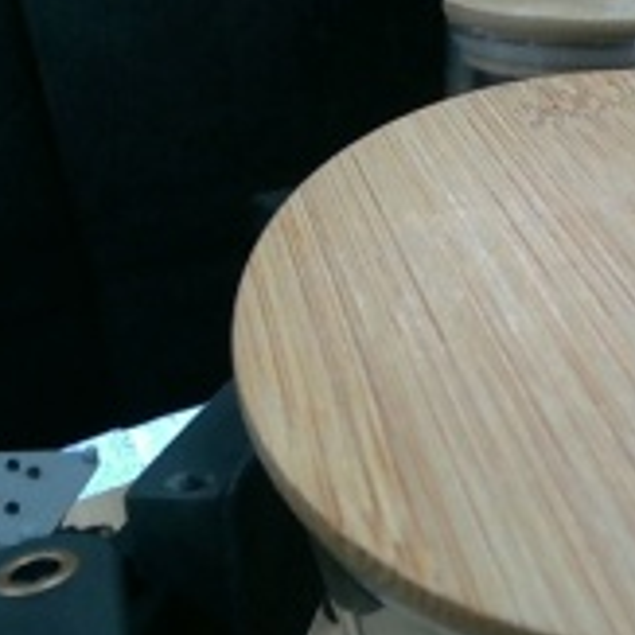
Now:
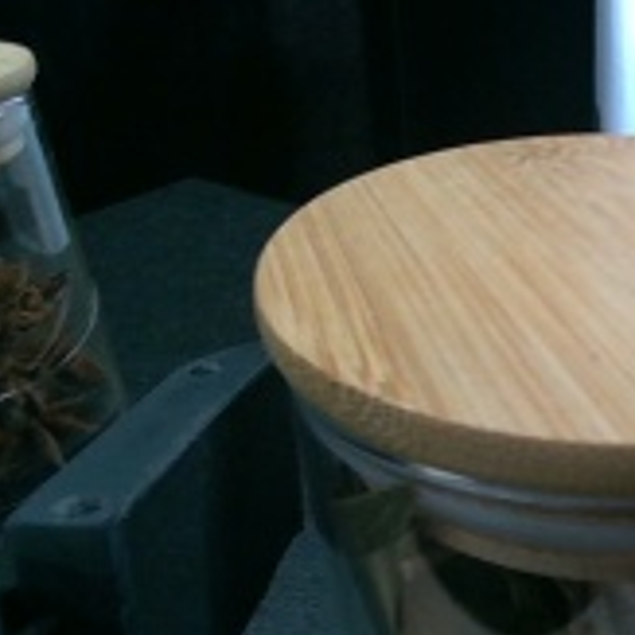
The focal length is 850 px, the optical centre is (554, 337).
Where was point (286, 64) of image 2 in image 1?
hidden
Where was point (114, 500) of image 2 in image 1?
on the gripper
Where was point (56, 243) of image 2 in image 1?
out of view
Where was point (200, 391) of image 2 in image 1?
on the gripper
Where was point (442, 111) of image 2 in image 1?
out of view
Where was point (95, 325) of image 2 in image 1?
out of view
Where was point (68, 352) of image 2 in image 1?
out of view
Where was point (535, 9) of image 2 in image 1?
out of view
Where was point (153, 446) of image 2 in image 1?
on the gripper
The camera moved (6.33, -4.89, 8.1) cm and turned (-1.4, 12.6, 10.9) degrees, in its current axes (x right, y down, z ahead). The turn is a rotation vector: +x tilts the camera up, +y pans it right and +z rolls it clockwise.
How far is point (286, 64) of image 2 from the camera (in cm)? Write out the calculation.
In image 1: hidden, so can't triangulate
Estimated depth ≈ 142.5 cm
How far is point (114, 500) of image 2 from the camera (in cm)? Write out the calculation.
In image 1: it moves with the camera, so can't triangulate
Estimated depth ≈ 6.4 cm
